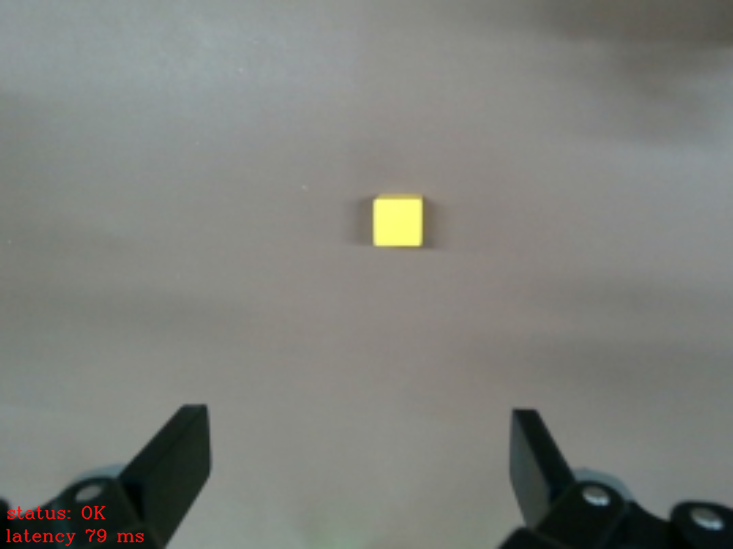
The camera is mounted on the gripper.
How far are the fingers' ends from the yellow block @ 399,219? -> 37.5 cm.
